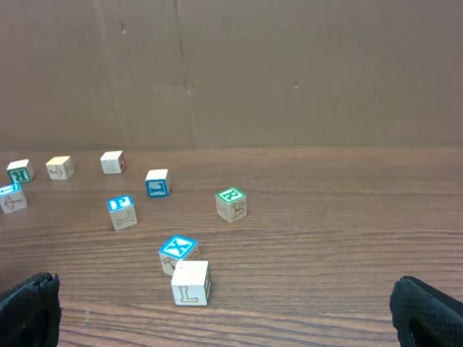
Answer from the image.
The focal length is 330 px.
Do we move right or left to line up with the pale wooden cube at [191, 278]?
A: right
B: left
Answer: B
How far must the end effector move forward until its tips are level with the pale wooden cube at [191, 278]?
A: 24.3cm
B: 16.0cm
Answer: B
